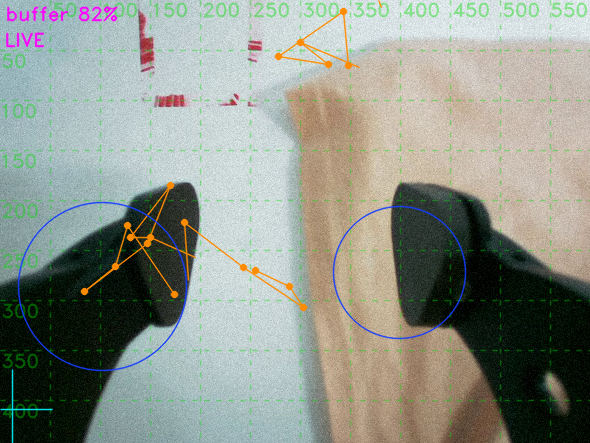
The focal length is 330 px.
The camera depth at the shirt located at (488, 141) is 20.7 cm.
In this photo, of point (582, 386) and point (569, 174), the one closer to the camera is point (582, 386).
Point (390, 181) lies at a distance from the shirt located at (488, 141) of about 6.5 cm.
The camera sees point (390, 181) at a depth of 21.4 cm.
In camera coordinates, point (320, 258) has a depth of 22.0 cm.
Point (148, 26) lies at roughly 23.7 cm from the camera.
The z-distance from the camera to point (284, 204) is 22.3 cm.
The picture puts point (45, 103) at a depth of 24.7 cm.
